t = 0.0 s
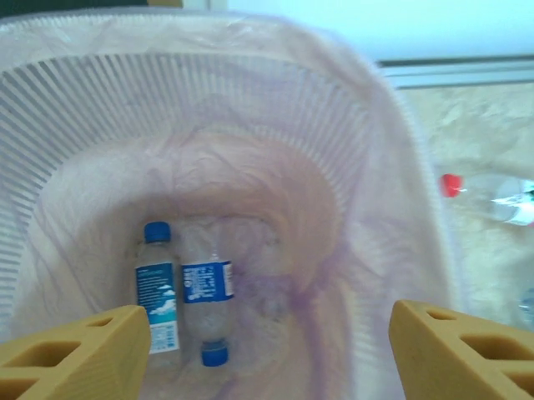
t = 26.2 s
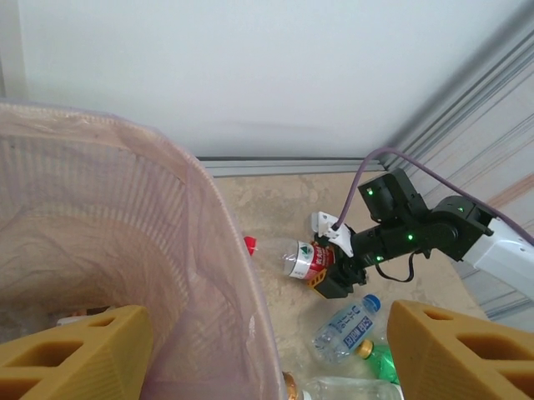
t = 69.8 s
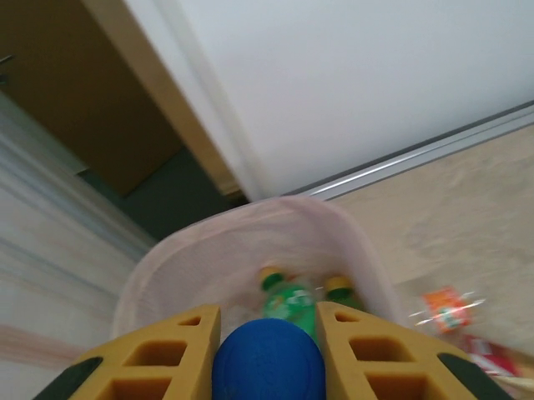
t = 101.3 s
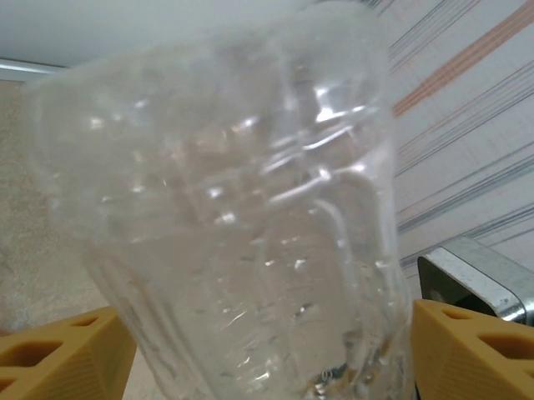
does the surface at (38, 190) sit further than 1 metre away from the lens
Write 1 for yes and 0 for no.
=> 0
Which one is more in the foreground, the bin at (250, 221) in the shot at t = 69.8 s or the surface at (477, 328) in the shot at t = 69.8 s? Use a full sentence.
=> Comparing the bin at (250, 221) in the shot at t = 69.8 s and the surface at (477, 328) in the shot at t = 69.8 s, the smaller distance from the camera belongs to the bin at (250, 221) in the shot at t = 69.8 s.
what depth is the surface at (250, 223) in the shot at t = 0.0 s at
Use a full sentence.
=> From where the picture was taken, the surface at (250, 223) in the shot at t = 0.0 s is about 0.431 metres away.
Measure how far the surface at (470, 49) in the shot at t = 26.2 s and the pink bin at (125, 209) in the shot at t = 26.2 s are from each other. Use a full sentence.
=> The distance from the surface at (470, 49) in the shot at t = 26.2 s to the pink bin at (125, 209) in the shot at t = 26.2 s is 0.885 metres.
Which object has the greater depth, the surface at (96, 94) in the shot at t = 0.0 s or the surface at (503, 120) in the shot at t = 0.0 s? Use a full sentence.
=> In terms of distance to the camera, between the surface at (96, 94) in the shot at t = 0.0 s and the surface at (503, 120) in the shot at t = 0.0 s the larger belongs to the surface at (503, 120) in the shot at t = 0.0 s.
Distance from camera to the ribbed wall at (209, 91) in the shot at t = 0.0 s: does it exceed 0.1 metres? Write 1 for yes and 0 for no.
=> 1
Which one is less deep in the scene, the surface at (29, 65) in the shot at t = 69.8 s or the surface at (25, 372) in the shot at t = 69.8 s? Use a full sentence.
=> Comparing how far the surface at (29, 65) in the shot at t = 69.8 s and the surface at (25, 372) in the shot at t = 69.8 s are from the camera, the nearer is the surface at (25, 372) in the shot at t = 69.8 s.
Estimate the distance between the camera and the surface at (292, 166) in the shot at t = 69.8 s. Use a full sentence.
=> The camera's distance to the surface at (292, 166) in the shot at t = 69.8 s comes out to 0.729 metres.
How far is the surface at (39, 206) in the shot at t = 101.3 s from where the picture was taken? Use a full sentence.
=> The surface at (39, 206) in the shot at t = 101.3 s lies at roughly 0.402 metres from the camera.
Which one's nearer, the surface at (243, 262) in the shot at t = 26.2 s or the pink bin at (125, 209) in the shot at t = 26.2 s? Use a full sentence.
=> Of the surface at (243, 262) in the shot at t = 26.2 s and the pink bin at (125, 209) in the shot at t = 26.2 s, the shallower in depth is the surface at (243, 262) in the shot at t = 26.2 s.
